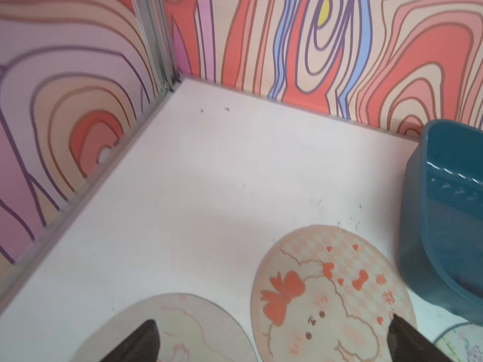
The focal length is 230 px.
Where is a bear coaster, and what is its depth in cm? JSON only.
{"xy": [330, 293], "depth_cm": 25.6}
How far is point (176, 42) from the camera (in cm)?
40.8
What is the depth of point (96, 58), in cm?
30.2
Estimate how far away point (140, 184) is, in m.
0.30
